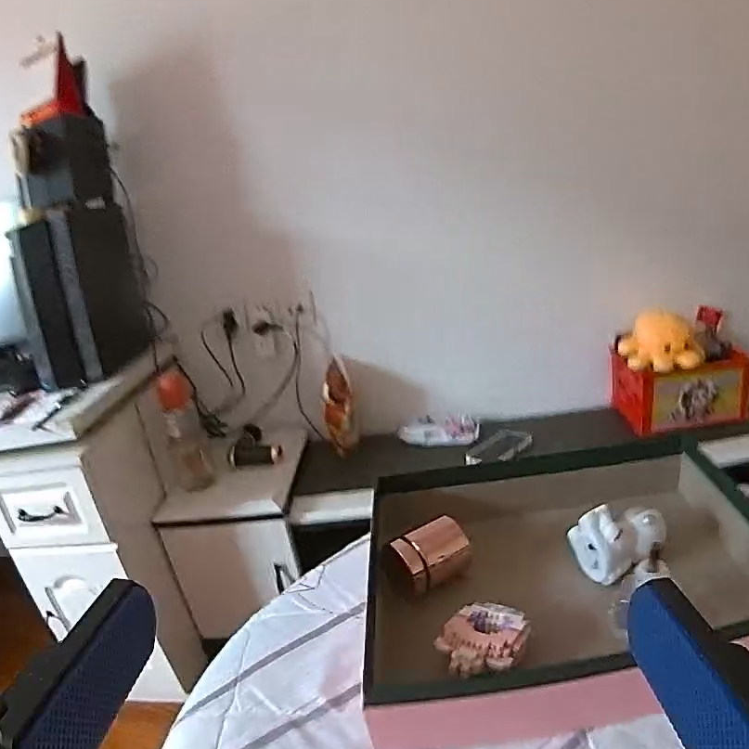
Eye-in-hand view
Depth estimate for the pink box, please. About 256 mm
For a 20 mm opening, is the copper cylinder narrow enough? No
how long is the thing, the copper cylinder About 61 mm
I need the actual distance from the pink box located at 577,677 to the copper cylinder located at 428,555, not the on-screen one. About 151 mm
